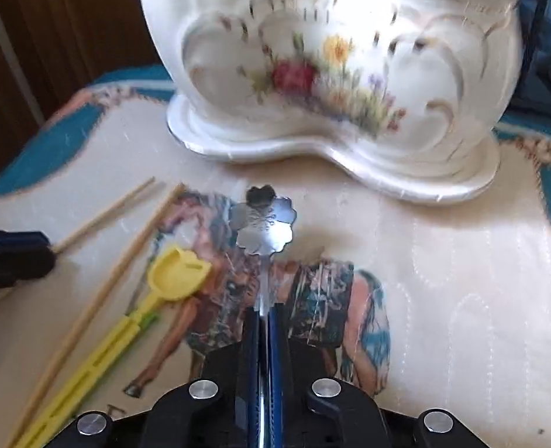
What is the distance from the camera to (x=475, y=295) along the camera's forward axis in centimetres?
13.7

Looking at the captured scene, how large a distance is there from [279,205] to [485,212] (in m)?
0.108

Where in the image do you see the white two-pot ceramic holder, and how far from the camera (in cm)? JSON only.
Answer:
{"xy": [324, 48], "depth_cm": 12.3}

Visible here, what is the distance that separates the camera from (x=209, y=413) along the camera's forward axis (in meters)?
0.073

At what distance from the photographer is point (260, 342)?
0.343ft

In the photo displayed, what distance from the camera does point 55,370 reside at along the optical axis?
0.125 m

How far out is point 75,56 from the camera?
1.375ft

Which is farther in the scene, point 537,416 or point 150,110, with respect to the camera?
point 150,110

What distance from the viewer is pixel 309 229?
16.7 centimetres

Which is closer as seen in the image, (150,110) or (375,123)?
(375,123)

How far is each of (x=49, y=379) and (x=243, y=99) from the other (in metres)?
0.150

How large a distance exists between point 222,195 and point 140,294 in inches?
2.56

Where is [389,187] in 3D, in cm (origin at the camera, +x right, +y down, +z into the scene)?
(5.1, -1.6, 15.4)

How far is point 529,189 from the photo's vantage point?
171 millimetres

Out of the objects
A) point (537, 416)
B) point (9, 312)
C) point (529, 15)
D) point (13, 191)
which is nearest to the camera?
point (537, 416)

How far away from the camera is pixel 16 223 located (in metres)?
0.181

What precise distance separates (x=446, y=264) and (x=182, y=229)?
0.409 feet

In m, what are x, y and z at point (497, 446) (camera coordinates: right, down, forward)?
(0.083, 0.082, 0.096)

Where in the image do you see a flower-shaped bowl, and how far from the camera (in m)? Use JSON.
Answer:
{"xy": [267, 222], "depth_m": 0.141}
